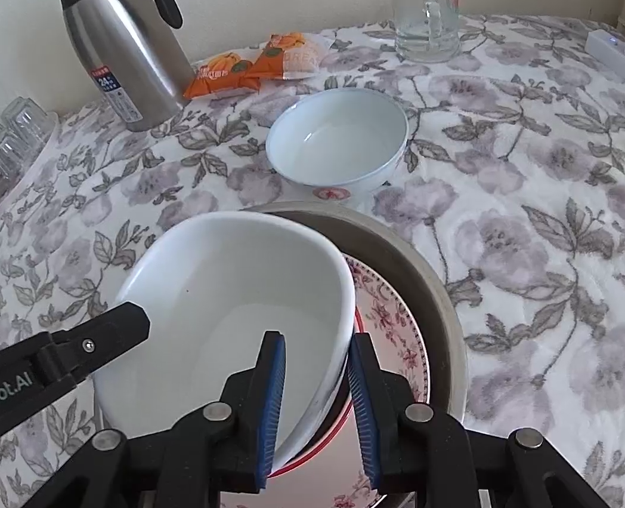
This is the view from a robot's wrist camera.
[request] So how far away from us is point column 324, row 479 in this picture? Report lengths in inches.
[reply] 6.7in.
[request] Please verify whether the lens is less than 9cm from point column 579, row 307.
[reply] No.
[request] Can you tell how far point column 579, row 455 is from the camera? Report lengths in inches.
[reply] 6.4in.
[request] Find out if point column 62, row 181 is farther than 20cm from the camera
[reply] Yes.
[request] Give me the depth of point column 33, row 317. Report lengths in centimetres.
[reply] 33.3cm.
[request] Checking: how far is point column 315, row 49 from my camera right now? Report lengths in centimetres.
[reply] 39.2cm.
